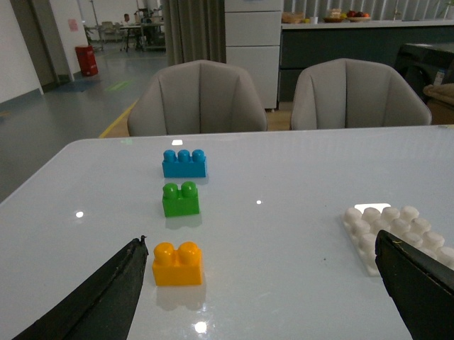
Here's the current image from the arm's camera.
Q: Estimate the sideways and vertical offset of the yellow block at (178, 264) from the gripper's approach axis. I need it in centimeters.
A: Move 7.2 cm left and 21.7 cm down.
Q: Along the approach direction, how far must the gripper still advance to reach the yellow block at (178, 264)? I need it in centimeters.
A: Estimated 18.3 cm.
